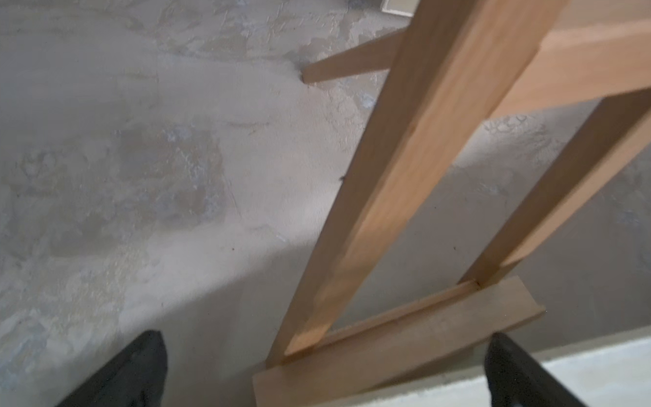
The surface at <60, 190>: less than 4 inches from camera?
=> No
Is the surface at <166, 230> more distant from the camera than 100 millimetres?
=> Yes
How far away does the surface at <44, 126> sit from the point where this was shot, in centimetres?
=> 23 centimetres
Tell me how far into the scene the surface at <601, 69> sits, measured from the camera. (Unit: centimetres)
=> 8 centimetres
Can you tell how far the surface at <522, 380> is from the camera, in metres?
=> 0.09 metres
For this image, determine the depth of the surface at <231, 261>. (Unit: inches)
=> 10 inches
